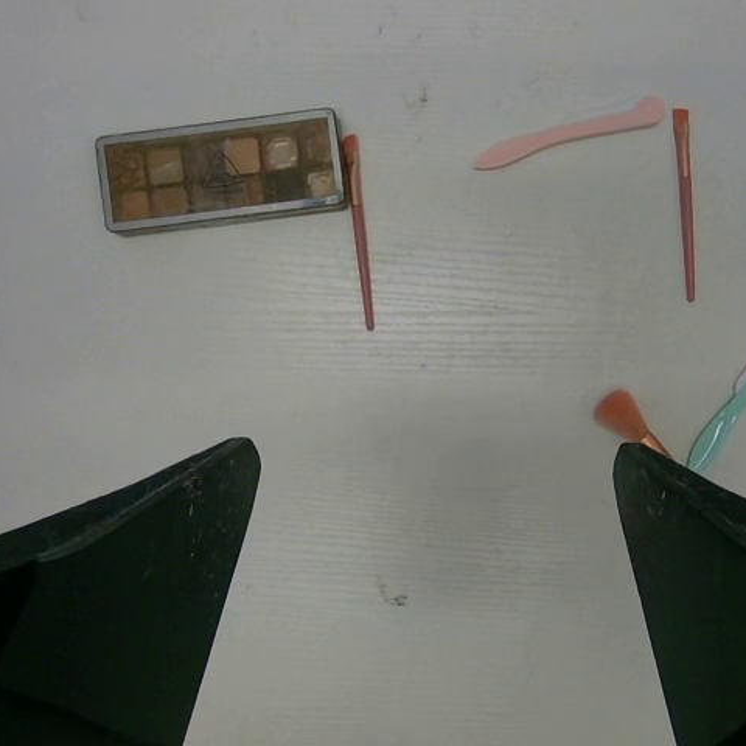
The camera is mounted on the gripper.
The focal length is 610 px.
After rotating the photo 90 degrees clockwise, is the pink spatula located at [571, 134] higher or lower than the orange-red stick located at [684, 202]?
Answer:
higher
If you cut the photo vertically between the red stick located at [359, 229] and the pink spatula located at [571, 134], would the pink spatula located at [571, 134] be on the right-hand piece?
Answer:
yes
If a vertical crop line were drawn between the red stick located at [359, 229] and the brown palette located at [221, 168], which side, left or right, should you keep to retain the brown palette located at [221, 168]?
Answer:
left
Where would you grab the orange brush located at [623, 414], its right or left side, to pull it in toward the middle of the image?
Answer:
left
If you stood behind the camera looking the way it points, which hand would be on the side of the orange brush located at [623, 414]: right or left?
Answer:
right
If the orange-red stick located at [684, 202] should be pushed toward the brown palette located at [221, 168], do the fingers go on its left or right side in the camera image?
Answer:
right
